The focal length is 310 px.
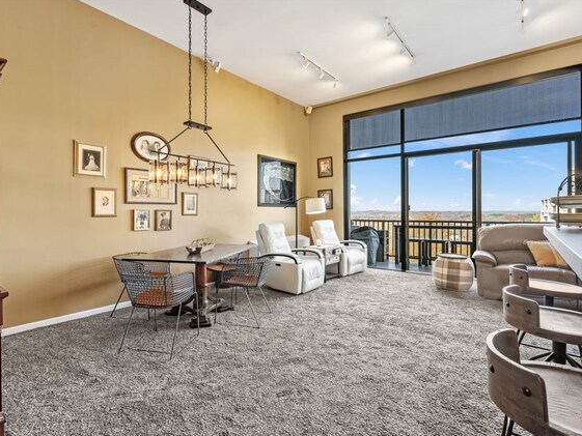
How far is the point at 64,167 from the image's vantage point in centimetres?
329

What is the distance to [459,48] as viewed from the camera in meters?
4.61

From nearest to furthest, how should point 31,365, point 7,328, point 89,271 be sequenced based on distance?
point 31,365 < point 7,328 < point 89,271

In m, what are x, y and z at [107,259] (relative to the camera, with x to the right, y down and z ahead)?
(-2.21, 0.50, 3.64)

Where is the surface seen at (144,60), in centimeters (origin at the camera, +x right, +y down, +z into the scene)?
(-193, -207, 400)

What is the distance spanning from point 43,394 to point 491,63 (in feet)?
22.6

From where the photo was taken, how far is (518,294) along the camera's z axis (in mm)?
1726

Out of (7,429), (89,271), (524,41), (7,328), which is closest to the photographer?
(7,429)

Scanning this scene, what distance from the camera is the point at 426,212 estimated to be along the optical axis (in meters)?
6.17

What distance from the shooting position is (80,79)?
11.1ft

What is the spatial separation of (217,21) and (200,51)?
830 mm

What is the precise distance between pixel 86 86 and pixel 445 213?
610cm

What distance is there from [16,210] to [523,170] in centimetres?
695

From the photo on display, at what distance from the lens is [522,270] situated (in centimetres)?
204

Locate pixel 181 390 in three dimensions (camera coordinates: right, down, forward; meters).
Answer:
(-0.73, 1.14, 2.00)

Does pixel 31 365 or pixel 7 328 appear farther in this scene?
pixel 7 328

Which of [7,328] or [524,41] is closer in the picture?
[7,328]

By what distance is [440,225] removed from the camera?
6292 mm

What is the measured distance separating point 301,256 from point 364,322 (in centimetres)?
213

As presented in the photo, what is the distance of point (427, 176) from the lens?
19.4 feet

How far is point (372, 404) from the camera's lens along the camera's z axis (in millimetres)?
1884

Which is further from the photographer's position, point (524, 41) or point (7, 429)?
point (524, 41)

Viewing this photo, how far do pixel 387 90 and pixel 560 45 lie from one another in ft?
8.36
